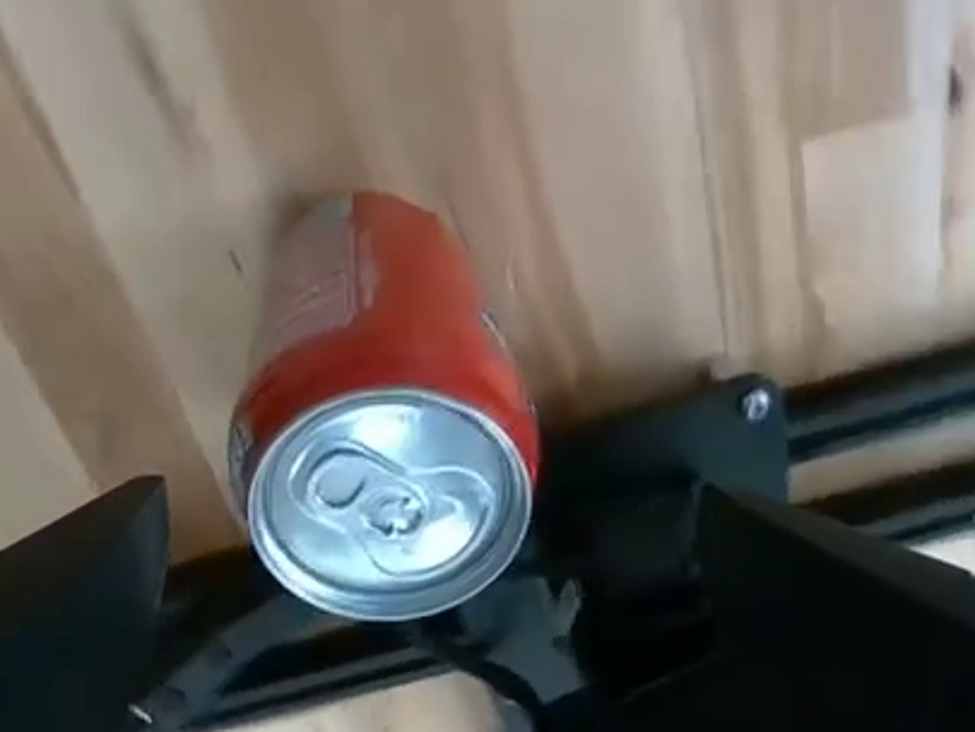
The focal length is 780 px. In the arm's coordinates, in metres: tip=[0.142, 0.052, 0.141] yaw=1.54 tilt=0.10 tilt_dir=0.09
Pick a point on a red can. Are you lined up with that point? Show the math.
Red can: at (383, 434)
Where the gripper would land: (436, 393)
Offset right in the picture ≈ -0.009 m
Offset up in the picture ≈ -0.008 m
Picture right, in the arm's axes = (cos(yaw), sin(yaw)) = (cos(1.54), sin(1.54)) = (0.031, 1.000)
Picture up, in the arm's axes = (-sin(yaw), cos(yaw)) = (-1.000, 0.031)
Move = offset right · picture right + offset up · picture up = -0.009 · (0.031, 1.000) + (-0.008) · (-1.000, 0.031) = (0.008, -0.009) m
Target = tip + move = (0.142, 0.052) + (0.008, -0.009) = (0.150, 0.043) m
Distance to move = √(0.008² + (-0.009)²) = 0.012 m
Lined up (within 0.02 m)? 0.012 < 0.02, so yes
